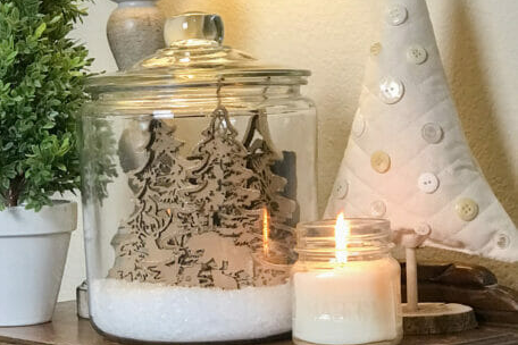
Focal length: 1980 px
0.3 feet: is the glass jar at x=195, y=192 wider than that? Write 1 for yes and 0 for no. 1
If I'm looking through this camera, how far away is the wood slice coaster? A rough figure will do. Its depth is about 5 feet.
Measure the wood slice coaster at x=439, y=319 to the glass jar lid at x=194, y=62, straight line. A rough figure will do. That's roughly 1 foot.
